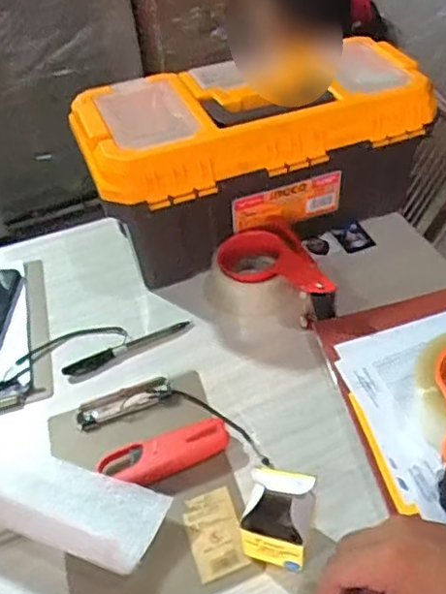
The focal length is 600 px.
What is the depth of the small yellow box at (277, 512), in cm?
50.1
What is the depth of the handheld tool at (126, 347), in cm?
68.5
